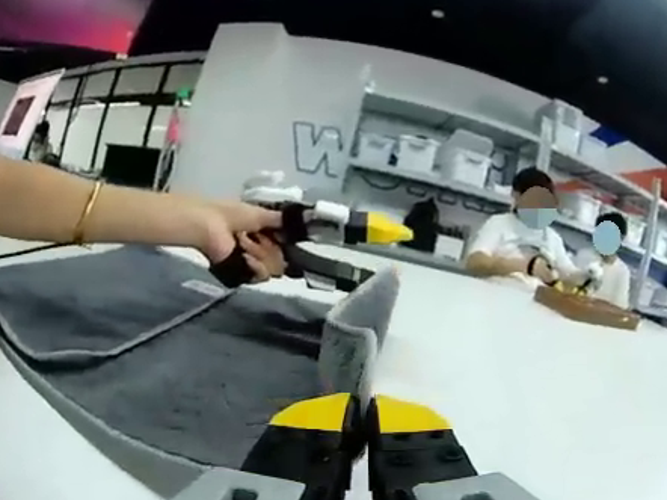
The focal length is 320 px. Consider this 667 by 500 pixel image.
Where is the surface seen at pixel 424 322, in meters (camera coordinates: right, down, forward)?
(0.146, 0.117, 0.490)

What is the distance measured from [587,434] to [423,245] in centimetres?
269.0

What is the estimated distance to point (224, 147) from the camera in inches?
122.20

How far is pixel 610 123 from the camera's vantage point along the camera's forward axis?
2654 millimetres

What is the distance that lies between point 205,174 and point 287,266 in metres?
3.197

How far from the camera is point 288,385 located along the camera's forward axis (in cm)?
23.1

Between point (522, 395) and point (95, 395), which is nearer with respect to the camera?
point (95, 395)

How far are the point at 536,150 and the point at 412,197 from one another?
4.483 feet

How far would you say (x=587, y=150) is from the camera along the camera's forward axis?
2298 mm

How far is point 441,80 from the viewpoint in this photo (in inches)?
116.14

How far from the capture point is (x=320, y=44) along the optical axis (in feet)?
10.017

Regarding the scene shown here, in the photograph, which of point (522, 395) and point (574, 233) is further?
point (574, 233)

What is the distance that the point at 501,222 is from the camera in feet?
4.948

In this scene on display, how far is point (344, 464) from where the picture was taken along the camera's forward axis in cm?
6.8

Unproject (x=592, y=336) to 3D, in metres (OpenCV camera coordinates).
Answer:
(0.618, 0.209, 0.561)

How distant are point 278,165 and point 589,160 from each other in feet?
10.432

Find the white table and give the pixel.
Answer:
(574, 387)

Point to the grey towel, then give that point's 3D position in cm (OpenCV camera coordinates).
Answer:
[174,357], at (-12.9, 8.6, 22.6)

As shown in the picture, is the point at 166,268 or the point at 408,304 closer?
the point at 166,268
